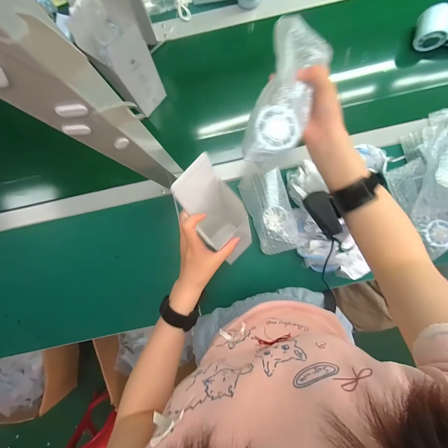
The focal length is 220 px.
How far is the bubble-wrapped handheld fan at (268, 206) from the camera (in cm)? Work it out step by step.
Endpoints: (256, 173), (282, 252)
Real size ≈ 17.8 cm
Size in pixels = √((282 − 256)² + (252 − 173)²) = 83 px
Depth = focal length × real size / size in pixels = 220 × 17.8 / 83 = 47.2 cm
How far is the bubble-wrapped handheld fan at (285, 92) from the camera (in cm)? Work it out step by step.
Endpoints: (303, 17), (261, 170)
Real size ≈ 20.0 cm
Size in pixels = √((303 − 261)² + (170 − 17)²) = 159 px
Depth = focal length × real size / size in pixels = 220 × 20.0 / 159 = 27.7 cm
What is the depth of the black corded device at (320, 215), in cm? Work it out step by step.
Endpoints: (311, 192), (340, 233)
Real size ≈ 7.4 cm
Size in pixels = √((340 − 311)² + (233 − 192)²) = 50 px
Depth = focal length × real size / size in pixels = 220 × 7.4 / 50 = 32.6 cm
